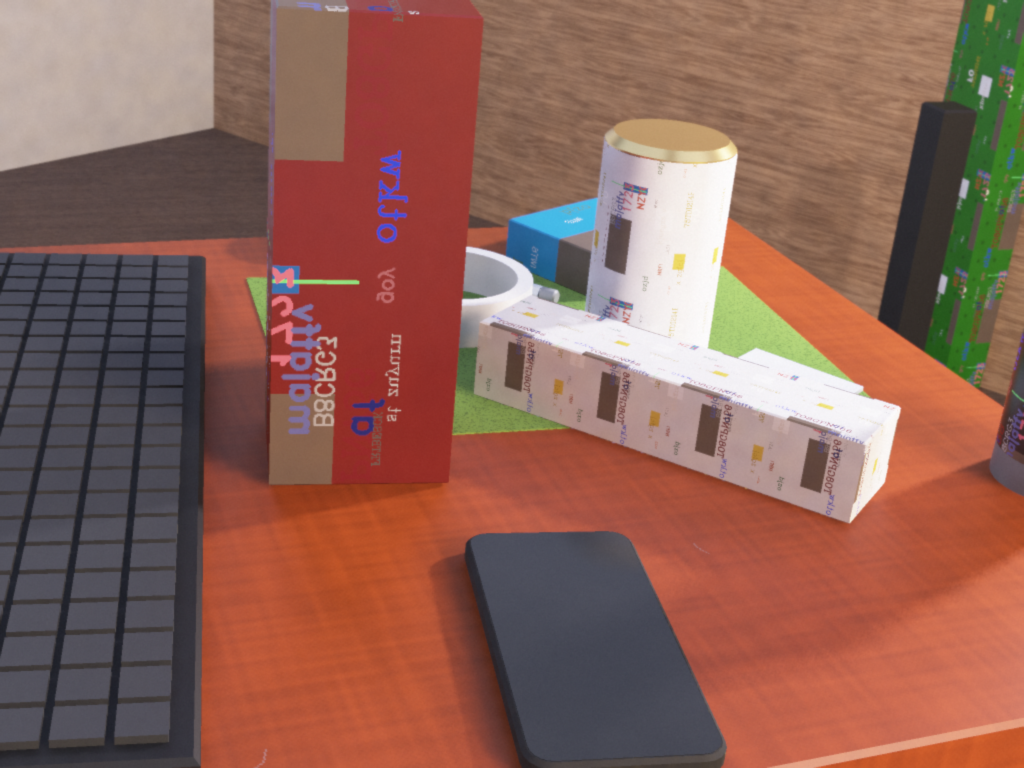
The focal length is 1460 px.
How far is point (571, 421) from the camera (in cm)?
69.0
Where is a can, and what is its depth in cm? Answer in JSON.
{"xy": [661, 226], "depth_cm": 70.9}
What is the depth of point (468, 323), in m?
0.762
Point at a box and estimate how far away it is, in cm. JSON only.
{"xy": [688, 405], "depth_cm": 65.3}
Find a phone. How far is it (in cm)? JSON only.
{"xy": [587, 654], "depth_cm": 51.5}
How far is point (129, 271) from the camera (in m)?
0.782
